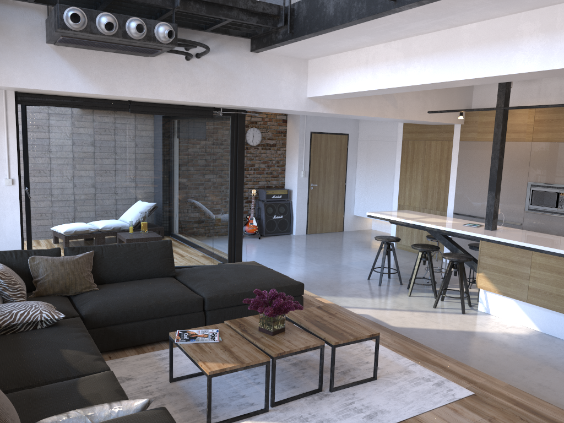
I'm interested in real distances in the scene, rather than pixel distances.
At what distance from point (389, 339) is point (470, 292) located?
272 cm

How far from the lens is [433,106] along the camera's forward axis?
23.8 ft

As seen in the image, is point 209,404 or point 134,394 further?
point 134,394

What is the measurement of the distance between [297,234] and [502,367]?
621 centimetres

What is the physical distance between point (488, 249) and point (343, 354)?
253 centimetres

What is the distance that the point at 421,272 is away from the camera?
291 inches

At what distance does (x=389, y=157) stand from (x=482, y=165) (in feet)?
8.58

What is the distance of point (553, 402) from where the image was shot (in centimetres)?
362

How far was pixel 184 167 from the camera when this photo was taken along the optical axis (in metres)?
6.13

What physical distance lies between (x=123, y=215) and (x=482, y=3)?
4491 millimetres

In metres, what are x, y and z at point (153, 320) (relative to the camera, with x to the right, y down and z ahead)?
(-1.02, 0.80, 3.86)

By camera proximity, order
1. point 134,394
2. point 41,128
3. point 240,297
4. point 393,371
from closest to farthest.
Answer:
point 134,394 < point 393,371 < point 240,297 < point 41,128

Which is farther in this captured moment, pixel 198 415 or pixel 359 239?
pixel 359 239

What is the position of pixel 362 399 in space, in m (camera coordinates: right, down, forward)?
(0.52, 1.17, 3.17)

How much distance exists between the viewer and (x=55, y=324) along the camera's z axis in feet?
10.7

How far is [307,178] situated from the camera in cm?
1005

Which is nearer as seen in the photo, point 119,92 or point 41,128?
point 119,92

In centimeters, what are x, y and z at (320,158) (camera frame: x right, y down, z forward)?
(79, -126, 1014)

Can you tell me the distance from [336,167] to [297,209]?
1.27 m

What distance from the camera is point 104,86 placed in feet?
15.7

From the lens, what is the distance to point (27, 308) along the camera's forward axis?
10.5ft

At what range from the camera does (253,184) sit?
32.6ft

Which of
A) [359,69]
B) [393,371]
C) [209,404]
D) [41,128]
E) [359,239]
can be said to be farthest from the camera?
[359,239]
